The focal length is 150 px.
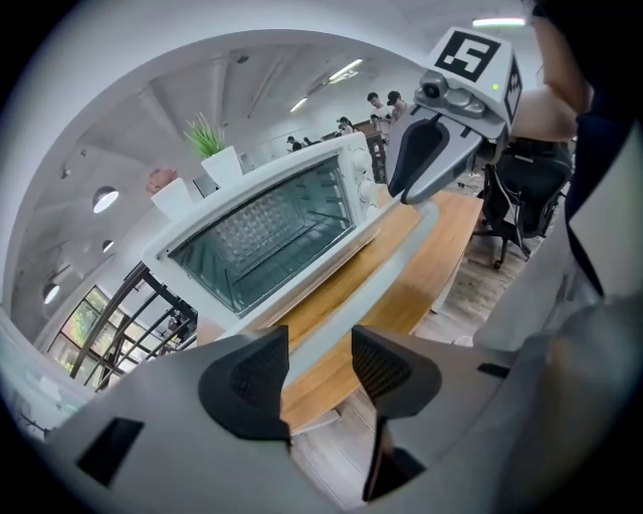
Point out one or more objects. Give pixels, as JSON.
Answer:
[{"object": "bar", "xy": [411, 243]}]

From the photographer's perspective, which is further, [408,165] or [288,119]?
[288,119]

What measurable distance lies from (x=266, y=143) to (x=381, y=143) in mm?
4959

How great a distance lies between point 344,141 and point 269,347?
30.6 cm

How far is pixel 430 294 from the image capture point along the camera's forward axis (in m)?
0.240

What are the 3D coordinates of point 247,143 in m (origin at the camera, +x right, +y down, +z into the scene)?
(-2.509, -3.862, 4.286)

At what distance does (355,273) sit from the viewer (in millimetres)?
344

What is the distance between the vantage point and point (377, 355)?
2.39 inches

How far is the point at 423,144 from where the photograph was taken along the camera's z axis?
0.131 metres

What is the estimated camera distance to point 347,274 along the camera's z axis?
0.350m

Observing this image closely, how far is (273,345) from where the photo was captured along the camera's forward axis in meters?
0.070

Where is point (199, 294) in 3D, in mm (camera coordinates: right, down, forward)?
(-177, 61, 184)

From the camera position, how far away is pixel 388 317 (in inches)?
9.52

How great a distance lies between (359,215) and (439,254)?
0.685 ft

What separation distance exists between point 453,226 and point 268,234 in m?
0.553

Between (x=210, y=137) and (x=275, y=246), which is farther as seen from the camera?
(x=275, y=246)

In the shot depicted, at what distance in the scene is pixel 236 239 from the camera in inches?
16.59

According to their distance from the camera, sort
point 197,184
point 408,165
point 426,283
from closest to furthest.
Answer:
1. point 408,165
2. point 426,283
3. point 197,184
